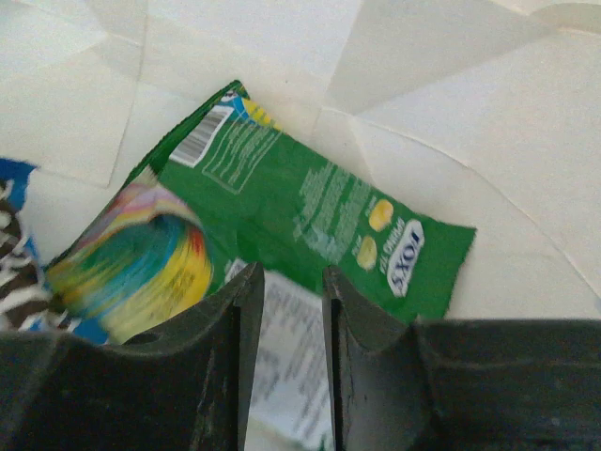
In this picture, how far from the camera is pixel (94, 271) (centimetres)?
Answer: Estimated at 14.8 cm.
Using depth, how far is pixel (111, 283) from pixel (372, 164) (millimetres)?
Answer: 188 mm
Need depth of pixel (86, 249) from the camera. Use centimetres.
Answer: Roughly 15.0 cm.
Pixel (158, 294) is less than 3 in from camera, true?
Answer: no
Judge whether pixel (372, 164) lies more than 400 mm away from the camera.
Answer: no
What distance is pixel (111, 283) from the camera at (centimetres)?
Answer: Pixel (111, 283) sits about 14.8 cm away.
